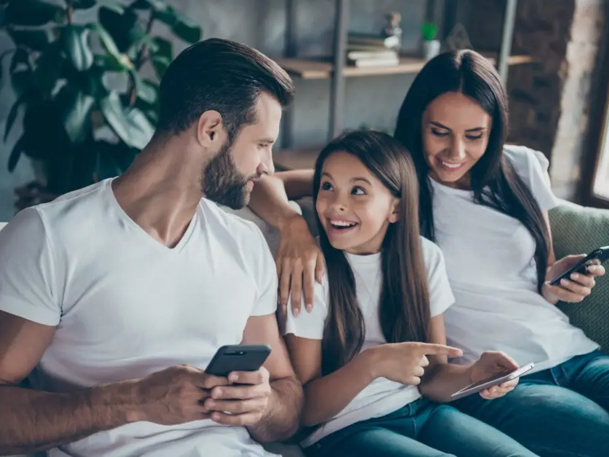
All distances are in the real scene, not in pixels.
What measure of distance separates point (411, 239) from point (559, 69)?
227 centimetres

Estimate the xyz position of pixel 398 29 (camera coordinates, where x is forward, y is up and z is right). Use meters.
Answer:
(3.38, 0.86, 0.41)

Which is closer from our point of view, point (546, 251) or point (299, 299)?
point (299, 299)

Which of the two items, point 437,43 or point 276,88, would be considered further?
point 437,43

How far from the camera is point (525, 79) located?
3.79m

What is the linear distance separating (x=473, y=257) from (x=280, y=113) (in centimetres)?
67

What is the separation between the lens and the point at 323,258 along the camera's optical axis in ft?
5.18

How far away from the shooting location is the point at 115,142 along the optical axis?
316 centimetres

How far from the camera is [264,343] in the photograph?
1.44 metres

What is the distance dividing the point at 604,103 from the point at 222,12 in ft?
5.96

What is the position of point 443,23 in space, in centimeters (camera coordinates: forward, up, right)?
(390, 102, 69)

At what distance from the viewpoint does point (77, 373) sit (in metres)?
1.27

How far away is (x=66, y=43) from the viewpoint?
2480mm

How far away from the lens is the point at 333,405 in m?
1.49

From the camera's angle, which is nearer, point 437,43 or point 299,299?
point 299,299

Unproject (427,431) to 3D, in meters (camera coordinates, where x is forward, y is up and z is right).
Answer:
(1.57, -0.41, 0.25)

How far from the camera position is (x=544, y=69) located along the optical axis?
3.67 metres

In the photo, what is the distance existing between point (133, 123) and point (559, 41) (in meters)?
2.02

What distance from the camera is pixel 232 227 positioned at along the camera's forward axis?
143 centimetres

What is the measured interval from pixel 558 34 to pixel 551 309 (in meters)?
2.07

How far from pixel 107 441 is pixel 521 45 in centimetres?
311

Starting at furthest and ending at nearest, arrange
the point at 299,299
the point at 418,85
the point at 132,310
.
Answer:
the point at 418,85 > the point at 299,299 > the point at 132,310

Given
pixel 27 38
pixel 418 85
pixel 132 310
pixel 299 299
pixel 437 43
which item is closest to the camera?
pixel 132 310
